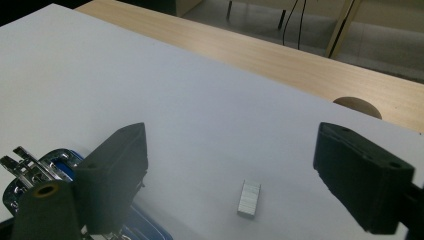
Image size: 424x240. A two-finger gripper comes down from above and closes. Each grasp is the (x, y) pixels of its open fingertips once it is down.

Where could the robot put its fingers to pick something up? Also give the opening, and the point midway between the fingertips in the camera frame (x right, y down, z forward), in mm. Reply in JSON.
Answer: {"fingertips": [[225, 192], [273, 206]], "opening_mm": 35, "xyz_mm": [28, 58, 158]}

